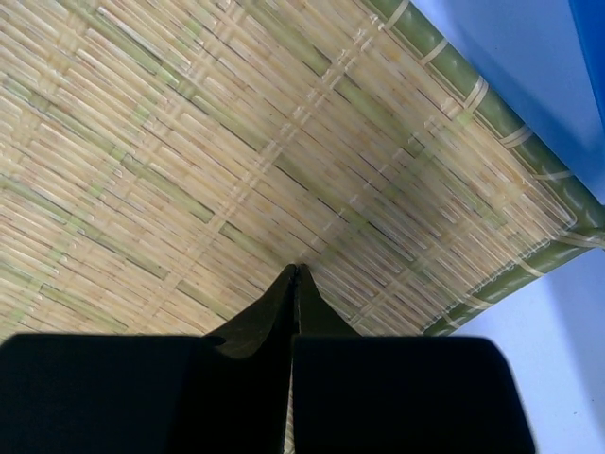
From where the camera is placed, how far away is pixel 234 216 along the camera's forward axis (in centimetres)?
14.2

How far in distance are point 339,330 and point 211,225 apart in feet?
0.260

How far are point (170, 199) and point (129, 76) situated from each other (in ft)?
0.144

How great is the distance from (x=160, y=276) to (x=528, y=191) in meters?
0.148

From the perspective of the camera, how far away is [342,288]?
0.153m

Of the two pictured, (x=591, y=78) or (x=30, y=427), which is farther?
(x=591, y=78)

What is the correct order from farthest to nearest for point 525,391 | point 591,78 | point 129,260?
point 525,391
point 129,260
point 591,78

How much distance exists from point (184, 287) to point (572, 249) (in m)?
0.157

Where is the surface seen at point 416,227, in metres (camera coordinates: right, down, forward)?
(0.041, 0.001, 0.143)

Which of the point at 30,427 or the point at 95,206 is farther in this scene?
the point at 95,206

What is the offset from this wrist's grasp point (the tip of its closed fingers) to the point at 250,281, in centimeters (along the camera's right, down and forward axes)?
(-1.9, 0.4, 0.4)

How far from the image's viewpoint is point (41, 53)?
0.394ft

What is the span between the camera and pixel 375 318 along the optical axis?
0.521 ft

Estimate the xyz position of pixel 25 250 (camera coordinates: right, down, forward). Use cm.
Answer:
(-11.4, 1.0, 14.7)

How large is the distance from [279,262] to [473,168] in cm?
8.1

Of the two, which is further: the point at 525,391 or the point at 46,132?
the point at 525,391

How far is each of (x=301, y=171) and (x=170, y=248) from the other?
6.1 cm

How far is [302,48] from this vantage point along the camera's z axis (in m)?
0.119

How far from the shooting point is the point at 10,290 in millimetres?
153

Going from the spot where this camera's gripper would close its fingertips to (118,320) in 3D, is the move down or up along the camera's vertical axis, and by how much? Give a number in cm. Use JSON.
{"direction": "down", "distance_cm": 2.2}

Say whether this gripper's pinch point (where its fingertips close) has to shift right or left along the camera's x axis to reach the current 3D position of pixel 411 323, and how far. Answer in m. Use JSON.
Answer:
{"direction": "right", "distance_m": 0.049}

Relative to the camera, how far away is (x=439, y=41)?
0.119 metres

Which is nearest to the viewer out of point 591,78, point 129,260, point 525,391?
point 591,78

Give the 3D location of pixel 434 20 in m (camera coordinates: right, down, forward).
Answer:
(0.040, -0.065, 0.118)

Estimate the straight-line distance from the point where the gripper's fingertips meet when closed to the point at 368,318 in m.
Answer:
0.038

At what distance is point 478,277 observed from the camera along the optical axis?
5.96 inches

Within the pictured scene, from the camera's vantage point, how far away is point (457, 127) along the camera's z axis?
128 millimetres
